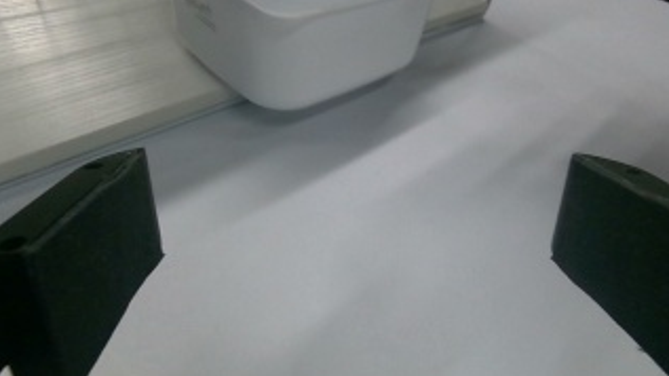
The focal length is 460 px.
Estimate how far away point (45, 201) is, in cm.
7.5
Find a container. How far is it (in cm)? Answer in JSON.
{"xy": [304, 3], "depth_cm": 18.4}
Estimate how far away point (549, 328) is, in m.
0.175
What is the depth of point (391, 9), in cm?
22.1
